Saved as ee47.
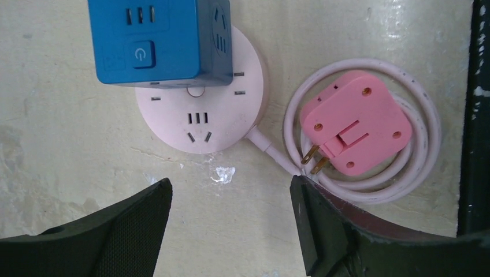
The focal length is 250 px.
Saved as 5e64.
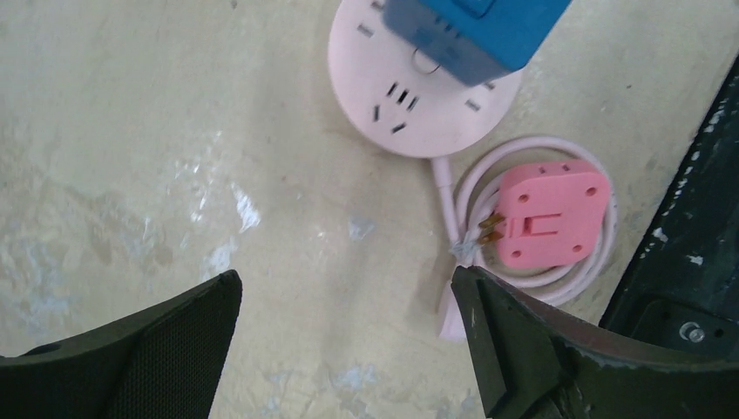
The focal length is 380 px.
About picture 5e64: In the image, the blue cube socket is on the right.
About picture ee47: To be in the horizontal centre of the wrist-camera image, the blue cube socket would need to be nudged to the right.
